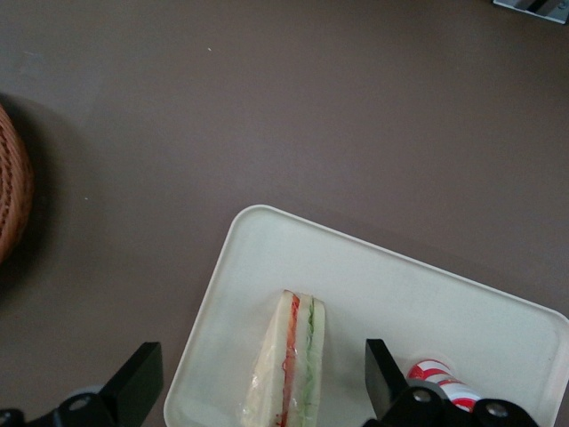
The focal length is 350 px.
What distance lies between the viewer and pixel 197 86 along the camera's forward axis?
1.297 ft

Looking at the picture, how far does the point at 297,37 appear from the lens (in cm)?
39.3

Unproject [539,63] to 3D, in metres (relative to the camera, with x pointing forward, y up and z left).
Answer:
(0.378, 0.171, -0.277)

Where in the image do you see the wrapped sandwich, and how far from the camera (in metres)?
[289,369], 0.302 metres

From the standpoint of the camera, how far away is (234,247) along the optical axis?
37.8 centimetres

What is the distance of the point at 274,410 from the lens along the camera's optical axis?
10.80 inches

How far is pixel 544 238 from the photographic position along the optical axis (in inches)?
14.42

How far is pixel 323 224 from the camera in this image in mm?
379

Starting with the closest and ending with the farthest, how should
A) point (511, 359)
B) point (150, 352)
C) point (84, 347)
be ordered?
point (150, 352)
point (511, 359)
point (84, 347)

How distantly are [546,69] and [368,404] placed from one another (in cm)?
41.0

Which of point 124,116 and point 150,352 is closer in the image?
point 150,352

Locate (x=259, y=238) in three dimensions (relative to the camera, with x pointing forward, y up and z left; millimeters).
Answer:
(378, -22, 31)

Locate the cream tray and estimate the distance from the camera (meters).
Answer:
(400, 294), 0.368 meters

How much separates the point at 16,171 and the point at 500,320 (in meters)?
0.516

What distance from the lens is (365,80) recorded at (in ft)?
1.268

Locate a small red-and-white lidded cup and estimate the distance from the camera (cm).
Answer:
(436, 374), 32.4 cm

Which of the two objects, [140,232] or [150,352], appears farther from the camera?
[140,232]

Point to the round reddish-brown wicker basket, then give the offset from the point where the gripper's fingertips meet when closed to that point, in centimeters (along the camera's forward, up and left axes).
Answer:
[11,191], offset (17.4, 7.9, 26.0)

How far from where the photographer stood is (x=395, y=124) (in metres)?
0.382

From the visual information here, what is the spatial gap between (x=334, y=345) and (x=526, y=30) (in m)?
0.405

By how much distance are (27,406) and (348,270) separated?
1.267ft
